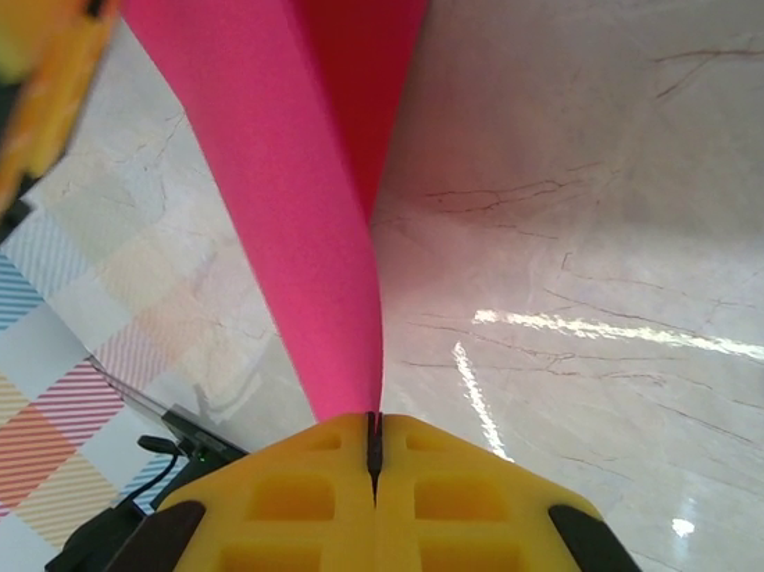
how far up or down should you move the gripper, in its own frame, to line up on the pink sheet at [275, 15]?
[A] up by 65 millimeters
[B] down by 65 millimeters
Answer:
A
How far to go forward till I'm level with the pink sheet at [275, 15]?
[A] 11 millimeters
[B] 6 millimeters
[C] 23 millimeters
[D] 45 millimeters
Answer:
D
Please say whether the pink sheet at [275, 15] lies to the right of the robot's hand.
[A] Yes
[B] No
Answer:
B
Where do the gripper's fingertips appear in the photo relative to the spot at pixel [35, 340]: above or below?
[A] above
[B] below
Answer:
B
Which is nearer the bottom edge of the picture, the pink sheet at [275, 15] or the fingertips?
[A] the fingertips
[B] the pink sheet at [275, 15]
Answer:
A
